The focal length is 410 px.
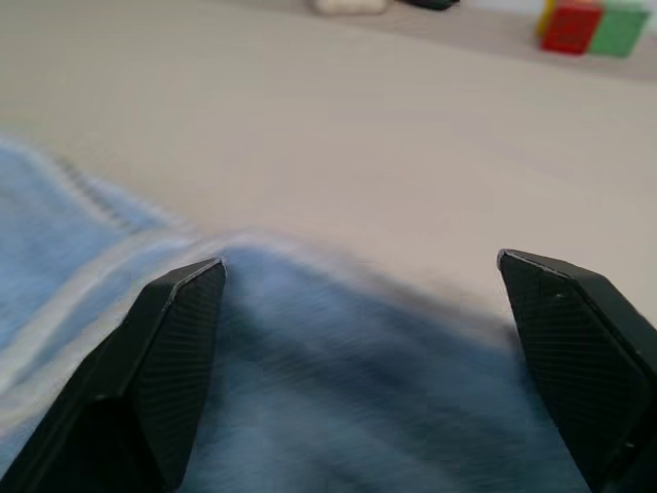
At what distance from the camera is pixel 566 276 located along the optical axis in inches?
2.97

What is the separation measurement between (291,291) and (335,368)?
0.025 metres

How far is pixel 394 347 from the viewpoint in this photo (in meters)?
0.106

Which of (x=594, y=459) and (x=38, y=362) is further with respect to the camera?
(x=38, y=362)

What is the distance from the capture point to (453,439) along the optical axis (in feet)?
0.299

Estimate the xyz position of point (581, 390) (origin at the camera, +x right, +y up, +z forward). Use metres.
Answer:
(0.044, -0.025, 0.069)

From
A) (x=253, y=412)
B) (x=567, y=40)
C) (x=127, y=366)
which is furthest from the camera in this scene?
(x=567, y=40)

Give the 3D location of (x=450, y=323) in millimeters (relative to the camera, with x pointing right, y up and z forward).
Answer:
(34, -21, 110)

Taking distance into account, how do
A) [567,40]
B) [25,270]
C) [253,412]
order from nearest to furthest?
[253,412] → [25,270] → [567,40]

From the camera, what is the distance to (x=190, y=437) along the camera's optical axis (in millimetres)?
73

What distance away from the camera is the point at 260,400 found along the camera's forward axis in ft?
0.327

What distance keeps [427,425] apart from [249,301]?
0.182ft

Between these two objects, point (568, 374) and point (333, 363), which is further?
point (333, 363)

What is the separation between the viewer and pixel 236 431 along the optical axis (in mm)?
95

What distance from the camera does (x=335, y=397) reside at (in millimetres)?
99

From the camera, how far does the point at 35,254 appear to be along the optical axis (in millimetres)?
139

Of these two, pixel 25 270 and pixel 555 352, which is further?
pixel 25 270

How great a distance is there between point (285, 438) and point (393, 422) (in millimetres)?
26

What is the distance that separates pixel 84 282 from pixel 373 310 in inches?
3.29

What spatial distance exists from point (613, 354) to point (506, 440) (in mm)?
38

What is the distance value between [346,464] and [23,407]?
7.4cm

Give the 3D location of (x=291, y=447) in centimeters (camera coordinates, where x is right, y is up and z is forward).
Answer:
(-0.8, -4.7, 9.3)

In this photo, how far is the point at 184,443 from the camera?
7.0 cm
